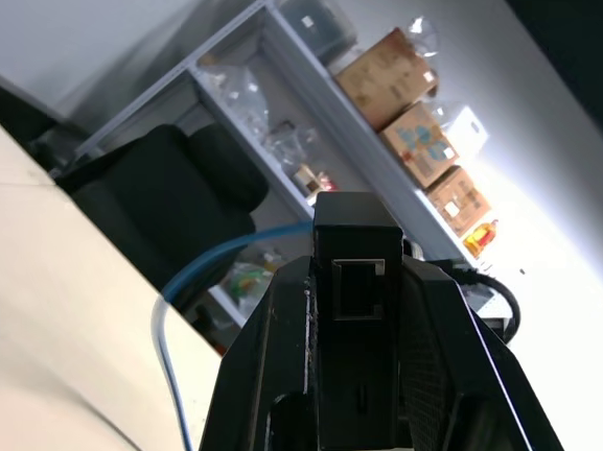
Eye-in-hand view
Prompt: Would you say the surface at <349, 433> or the surface at <31, 177> is farther from the camera?
Response: The surface at <31, 177>.

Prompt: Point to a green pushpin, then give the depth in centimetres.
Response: I can't answer that: there isn't a green pushpin in the photo.

Prompt: At which pixel can you see any box, and how far away, in centimetres?
Response: <356, 338>, 9.3 centimeters

